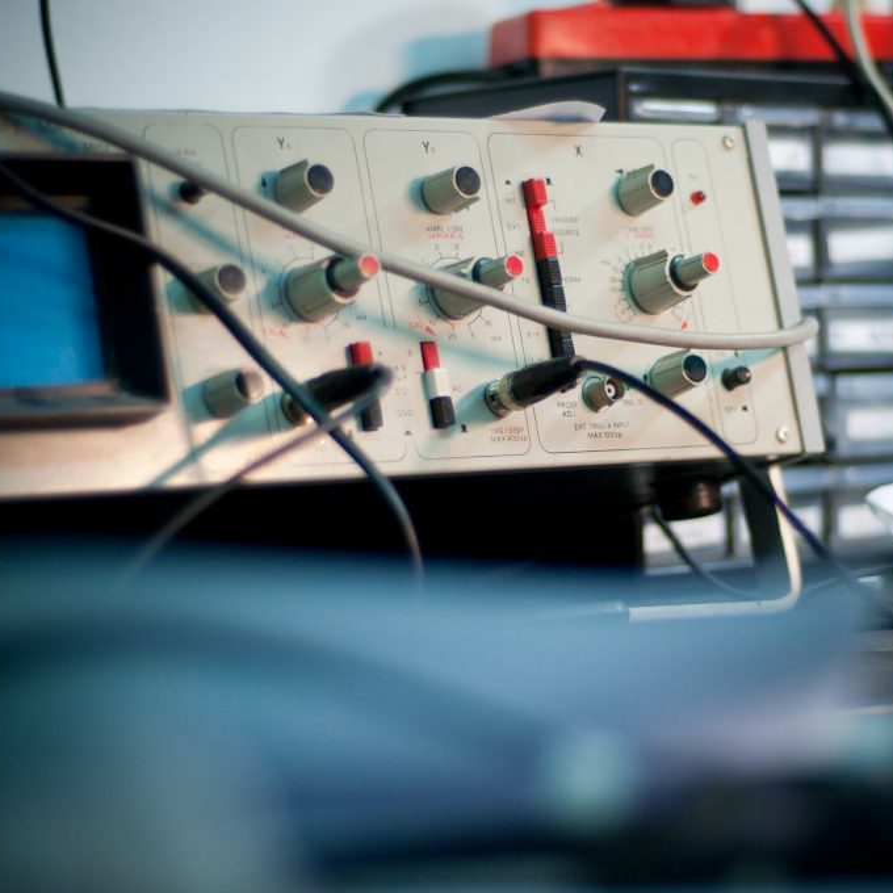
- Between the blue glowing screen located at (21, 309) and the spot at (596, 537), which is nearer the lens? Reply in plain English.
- Comparing the spot at (596, 537) with the blue glowing screen located at (21, 309), the nearer to the camera is the blue glowing screen located at (21, 309).
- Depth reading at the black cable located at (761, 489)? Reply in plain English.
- The black cable located at (761, 489) lies at roughly 23.9 inches from the camera.
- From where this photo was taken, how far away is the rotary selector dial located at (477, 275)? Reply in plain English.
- Seen from the camera, the rotary selector dial located at (477, 275) lies at a depth of 23.3 inches.
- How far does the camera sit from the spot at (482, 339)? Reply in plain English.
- The spot at (482, 339) appears at a camera distance of 23.4 inches.
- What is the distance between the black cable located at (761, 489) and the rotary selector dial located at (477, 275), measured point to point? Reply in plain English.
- The real-world distance between the black cable located at (761, 489) and the rotary selector dial located at (477, 275) is approximately 5.2 inches.
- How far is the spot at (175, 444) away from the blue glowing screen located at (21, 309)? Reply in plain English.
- Going straight from the spot at (175, 444) to the blue glowing screen located at (21, 309) covers 2.6 inches.
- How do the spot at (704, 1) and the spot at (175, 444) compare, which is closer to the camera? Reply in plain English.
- Between the spot at (704, 1) and the spot at (175, 444), the one more in the foreground is the spot at (175, 444).
